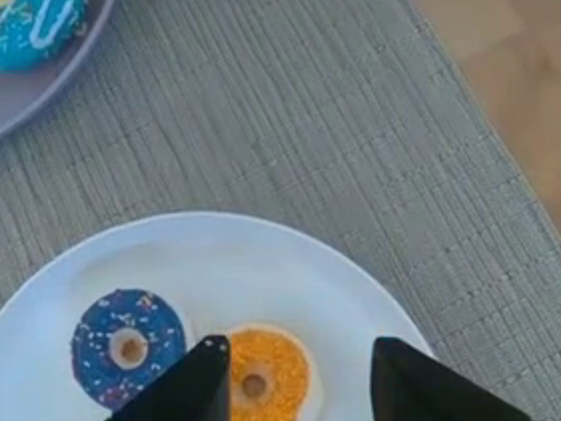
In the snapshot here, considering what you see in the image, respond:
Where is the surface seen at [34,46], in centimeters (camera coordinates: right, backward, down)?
(-10.4, -27.4, -6.9)

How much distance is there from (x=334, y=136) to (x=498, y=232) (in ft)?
0.26

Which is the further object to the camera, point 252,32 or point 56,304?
point 252,32

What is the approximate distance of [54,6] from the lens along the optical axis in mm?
270

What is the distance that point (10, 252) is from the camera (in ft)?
0.91

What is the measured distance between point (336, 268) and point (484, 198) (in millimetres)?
73

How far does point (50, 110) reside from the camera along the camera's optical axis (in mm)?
295

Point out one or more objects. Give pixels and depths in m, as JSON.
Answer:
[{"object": "orange donut", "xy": [268, 386], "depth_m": 0.229}, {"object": "small blue donut", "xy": [130, 344], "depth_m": 0.242}, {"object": "white plate", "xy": [8, 408], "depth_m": 0.249}]

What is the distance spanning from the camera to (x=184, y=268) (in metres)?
0.26

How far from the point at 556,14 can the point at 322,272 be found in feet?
0.51

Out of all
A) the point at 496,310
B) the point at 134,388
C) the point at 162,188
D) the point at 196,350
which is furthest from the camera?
the point at 162,188

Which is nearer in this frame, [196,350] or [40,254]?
[196,350]

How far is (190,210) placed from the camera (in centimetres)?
27.8

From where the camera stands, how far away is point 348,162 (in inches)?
10.98

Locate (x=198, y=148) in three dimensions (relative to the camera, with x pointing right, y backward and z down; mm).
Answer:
(-36, -285, -27)

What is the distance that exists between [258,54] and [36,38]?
0.10 metres

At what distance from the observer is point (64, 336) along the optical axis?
255mm

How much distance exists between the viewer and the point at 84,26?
297 millimetres
